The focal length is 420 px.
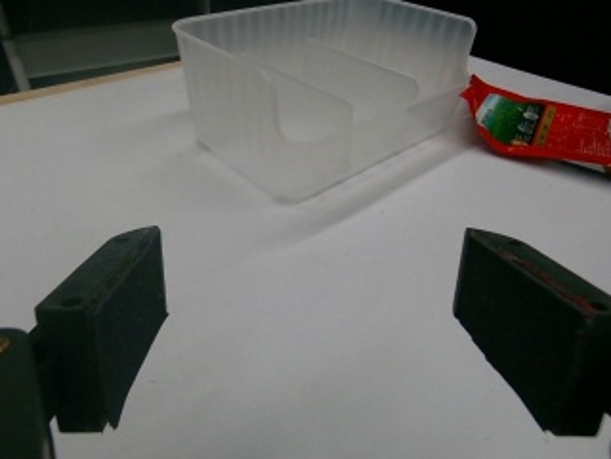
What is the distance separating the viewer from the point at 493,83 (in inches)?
20.51

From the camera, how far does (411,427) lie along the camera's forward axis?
183 mm

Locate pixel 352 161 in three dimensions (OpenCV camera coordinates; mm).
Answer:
(34, -51, 313)

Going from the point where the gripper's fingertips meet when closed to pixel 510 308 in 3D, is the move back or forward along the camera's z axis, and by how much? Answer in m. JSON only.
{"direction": "back", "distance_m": 0.029}

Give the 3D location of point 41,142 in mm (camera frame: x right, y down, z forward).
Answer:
(-221, -73, 328)

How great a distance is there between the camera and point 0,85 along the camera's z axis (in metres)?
1.435

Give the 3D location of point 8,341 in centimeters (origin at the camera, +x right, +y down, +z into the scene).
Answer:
(-4.5, 1.7, 5.8)

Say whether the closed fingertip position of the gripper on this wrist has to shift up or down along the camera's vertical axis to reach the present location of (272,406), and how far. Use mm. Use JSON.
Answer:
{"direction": "down", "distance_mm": 71}

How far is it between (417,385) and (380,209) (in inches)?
5.36

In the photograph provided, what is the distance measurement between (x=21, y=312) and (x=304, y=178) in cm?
18.4

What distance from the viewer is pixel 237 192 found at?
30.1 centimetres

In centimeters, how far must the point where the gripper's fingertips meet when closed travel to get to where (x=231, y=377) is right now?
10.4

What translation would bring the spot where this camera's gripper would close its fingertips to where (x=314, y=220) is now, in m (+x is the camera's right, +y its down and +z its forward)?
(0.005, -0.013, 0.172)

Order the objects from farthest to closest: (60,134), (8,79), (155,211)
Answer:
(8,79) → (60,134) → (155,211)

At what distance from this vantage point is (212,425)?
0.172m

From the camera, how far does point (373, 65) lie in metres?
0.346

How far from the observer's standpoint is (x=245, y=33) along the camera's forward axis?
34.1 cm

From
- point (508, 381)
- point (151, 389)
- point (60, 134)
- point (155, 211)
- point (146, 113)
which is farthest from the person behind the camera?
point (146, 113)

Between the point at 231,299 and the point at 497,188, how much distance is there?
0.234 meters

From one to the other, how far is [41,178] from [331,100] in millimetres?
220

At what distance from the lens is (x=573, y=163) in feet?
1.181

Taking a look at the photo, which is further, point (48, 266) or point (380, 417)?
point (48, 266)

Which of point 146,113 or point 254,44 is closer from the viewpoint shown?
point 254,44

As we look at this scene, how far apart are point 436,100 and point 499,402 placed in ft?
0.790

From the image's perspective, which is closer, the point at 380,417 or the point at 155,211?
the point at 380,417

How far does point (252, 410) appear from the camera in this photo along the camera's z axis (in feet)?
0.589

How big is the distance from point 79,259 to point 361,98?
26.2 centimetres
